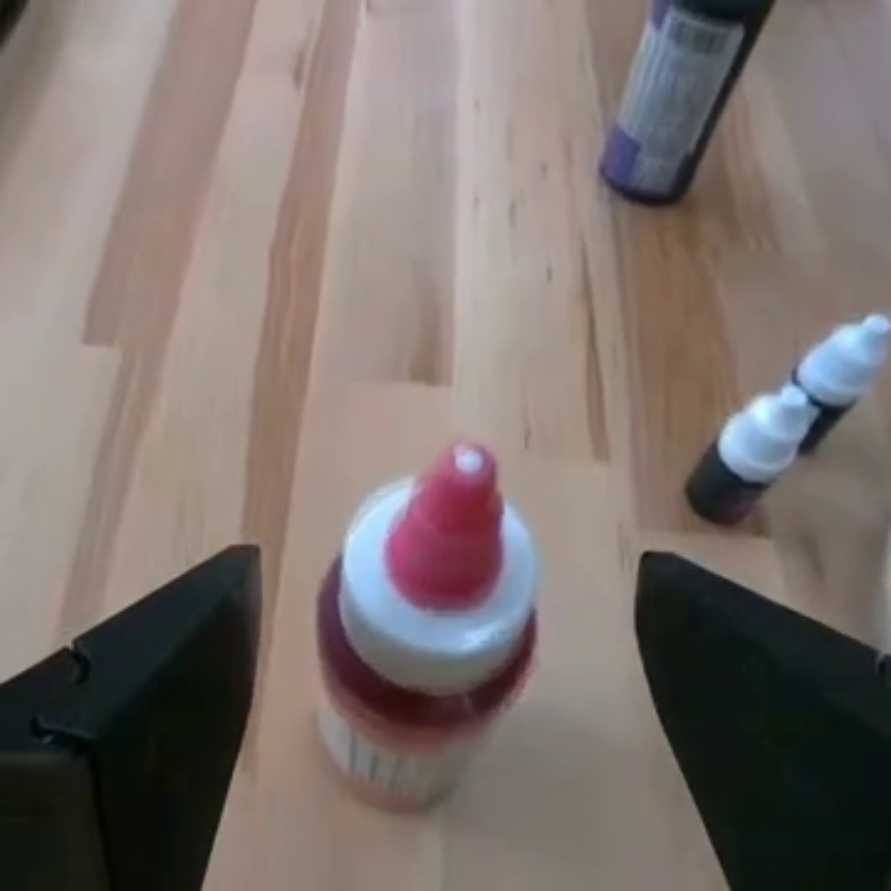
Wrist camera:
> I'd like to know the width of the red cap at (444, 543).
~0.012 metres
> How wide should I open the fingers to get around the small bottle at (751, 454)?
~0.017 metres
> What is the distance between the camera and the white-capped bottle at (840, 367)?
~0.208 metres
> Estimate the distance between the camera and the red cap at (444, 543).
~0.096 metres
